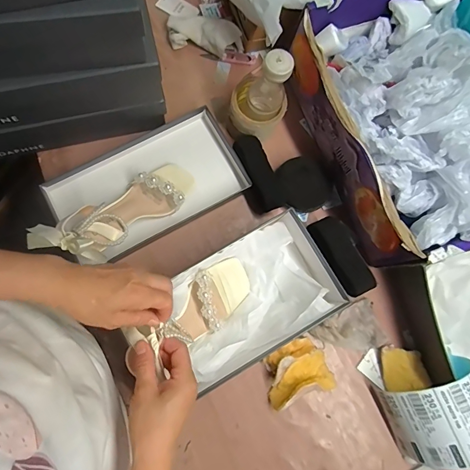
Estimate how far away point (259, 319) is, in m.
0.510
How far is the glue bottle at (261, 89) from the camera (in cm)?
56.2
